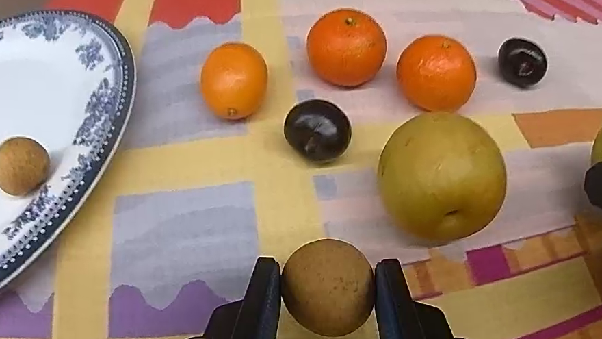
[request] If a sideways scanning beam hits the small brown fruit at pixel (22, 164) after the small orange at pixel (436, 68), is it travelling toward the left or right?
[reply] left
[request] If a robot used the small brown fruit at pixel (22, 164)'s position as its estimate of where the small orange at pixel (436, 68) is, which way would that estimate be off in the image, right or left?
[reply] left
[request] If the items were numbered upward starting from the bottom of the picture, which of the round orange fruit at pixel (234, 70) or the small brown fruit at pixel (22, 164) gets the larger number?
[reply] the round orange fruit
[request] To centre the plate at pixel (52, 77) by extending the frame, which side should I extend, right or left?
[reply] left
